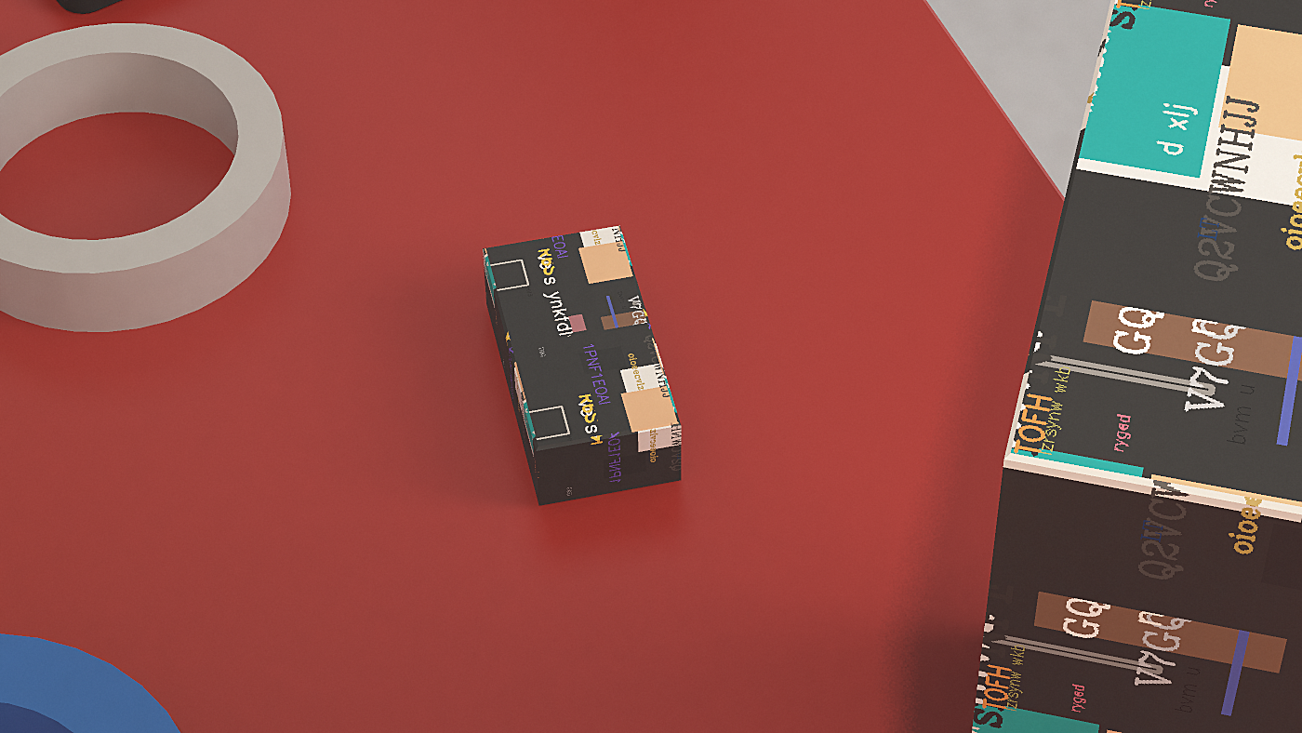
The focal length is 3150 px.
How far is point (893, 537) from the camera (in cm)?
83.1
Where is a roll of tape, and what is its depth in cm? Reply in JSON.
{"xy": [176, 248], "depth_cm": 86.9}
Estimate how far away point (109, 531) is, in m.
0.834
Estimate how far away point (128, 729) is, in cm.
73.4
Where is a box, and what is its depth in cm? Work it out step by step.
Position in the image: (581, 366)
Edge pixels: (507, 383), (655, 345)
Size in the image = sqrt((655 - 507)**2 + (383 - 345)**2) = 153 px
Real size ~ 4.1 cm
Depth = focal length * real size / size in the image = 3150 * 4.1 / 153 = 84.4 cm
